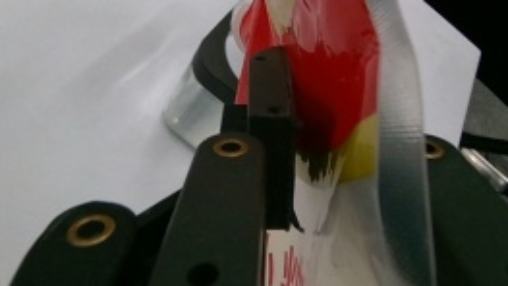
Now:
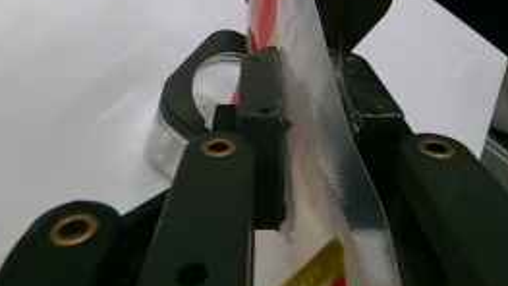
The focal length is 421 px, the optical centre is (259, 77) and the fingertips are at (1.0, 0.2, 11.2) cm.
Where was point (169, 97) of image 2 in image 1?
[203, 54]
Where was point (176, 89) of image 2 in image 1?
[210, 50]
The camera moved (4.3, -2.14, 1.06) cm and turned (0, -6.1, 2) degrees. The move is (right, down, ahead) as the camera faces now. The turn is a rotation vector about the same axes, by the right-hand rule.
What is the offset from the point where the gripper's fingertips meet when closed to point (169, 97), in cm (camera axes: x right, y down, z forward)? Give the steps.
Same point in image 1: (203, 54)
Lens distortion: small
With the camera's turn undone = (203, 54) rotated by (0, 6.1, -2) degrees = (247, 55)
Shift in x = 247 - 169 = 78 px
Pixels from centre = 247 - 259 = -12 px
Depth = (focal length · move right - pixels from centre · move ahead) / shift = (421 · 4.3 - (-12) · 1.06) / 78 = (1810.3 - (-12.72)) / 78 = 1823.02 / 78 = 23.4 cm
Right of the camera = (x - centre x) · depth / focal length = (169 - 259) · 23.4 / 421 = -5.0 cm
Down from the camera = (y - centre y) · depth / focal length = (97 - 77) · 23.4 / 421 = 1.1 cm
Offset = (right, down, depth) - fingertips = (-5.0, 1.1, 23.4) - (1.0, 0.2, 11.2) = (-6.0, 0.9, 12.2) cm
Would closing now pinch that exact spot? no
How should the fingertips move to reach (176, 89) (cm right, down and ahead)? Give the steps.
Same point in image 1: (210, 50)
Lens distortion: small
With the camera's turn undone = (210, 50) rotated by (0, 6.1, -2) degrees = (254, 51)
Shift in x = 254 - 176 = 78 px
Pixels from centre = 254 - 259 = -5 px
Depth = (focal length · move right - pixels from centre · move ahead) / shift = (421 · 4.3 - (-5) · 1.06) / 78 = (1810.3 - (-5.3)) / 78 = 1815.6 / 78 = 23.3 cm
Right of the camera = (x - centre x) · depth / focal length = (176 - 259) · 23.3 / 421 = -4.6 cm
Down from the camera = (y - centre y) · depth / focal length = (89 - 77) · 23.3 / 421 = 0.7 cm
Offset = (right, down, depth) - fingertips = (-4.6, 0.7, 23.3) - (1.0, 0.2, 11.2) = (-5.6, 0.5, 12.1) cm
Would closing now pinch that exact spot? no
